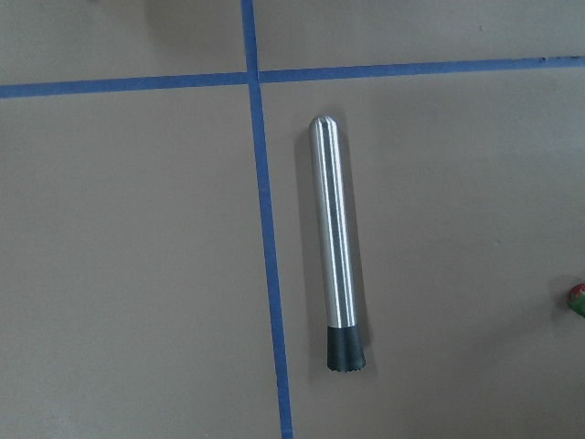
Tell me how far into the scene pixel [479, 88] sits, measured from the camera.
37.8 cm
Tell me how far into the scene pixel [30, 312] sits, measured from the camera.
33.4 cm
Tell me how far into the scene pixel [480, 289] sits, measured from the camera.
38.3 cm
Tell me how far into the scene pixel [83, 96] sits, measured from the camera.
33.5 cm
